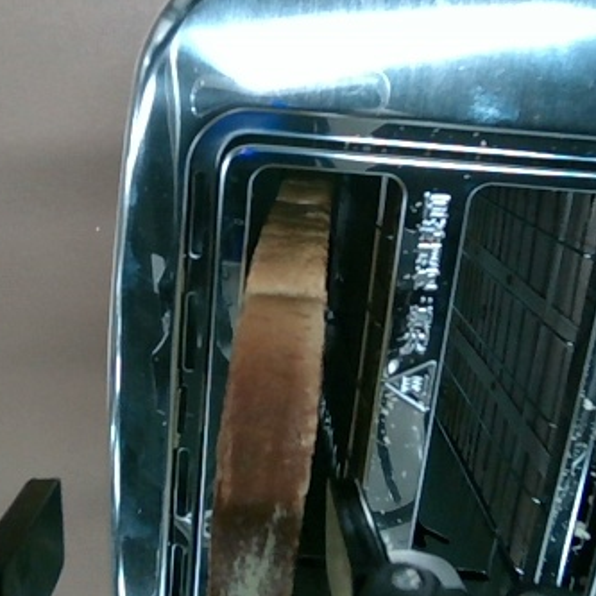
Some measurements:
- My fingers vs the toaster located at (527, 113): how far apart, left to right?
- 7.6 centimeters to the right
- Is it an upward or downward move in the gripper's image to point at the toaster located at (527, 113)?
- up
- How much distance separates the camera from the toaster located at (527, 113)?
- about 15.6 centimeters
